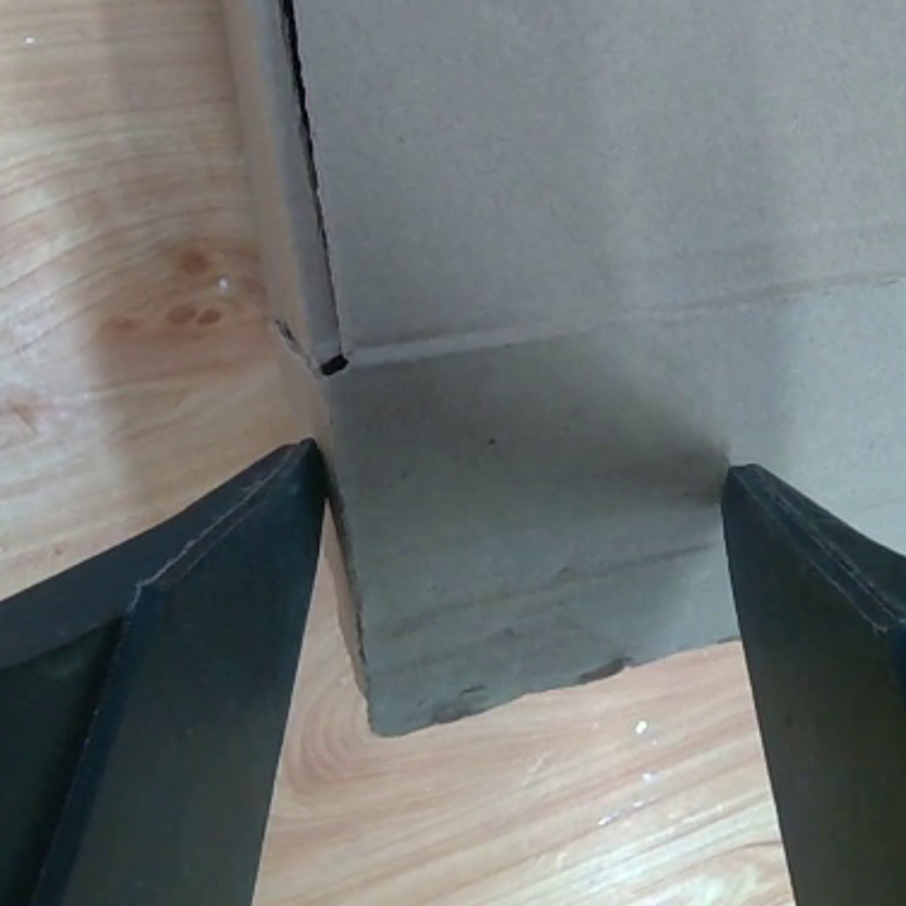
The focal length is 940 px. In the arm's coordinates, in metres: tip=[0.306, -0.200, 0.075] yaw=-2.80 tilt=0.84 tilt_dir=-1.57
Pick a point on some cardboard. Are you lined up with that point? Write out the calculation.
Cardboard: pixel (808, 126)
Spot straight below the gripper: (521, 468)
Gap right in the picture ~ 0.045 m
Gap up in the picture ~ 0.055 m
Picture right, in the arm's axes = (cos(yaw), sin(yaw)) = (cos(-2.80), sin(-2.80)) = (-0.942, -0.335)
Picture up, in the arm's axes = (-sin(yaw), cos(yaw)) = (0.335, -0.942)
Move = gap right * picture right + gap up * picture up = 0.045 * (-0.942, -0.335) + 0.055 * (0.335, -0.942) = (-0.024, -0.067) m
Goal = tip + move = (0.306, -0.200) + (-0.024, -0.067) = (0.282, -0.267) m
Length of the move = sqrt((-0.024)**2 + (-0.067)**2) = 0.071 m
Lined up (within 0.02 m)? 0.071 >= 0.02, so no
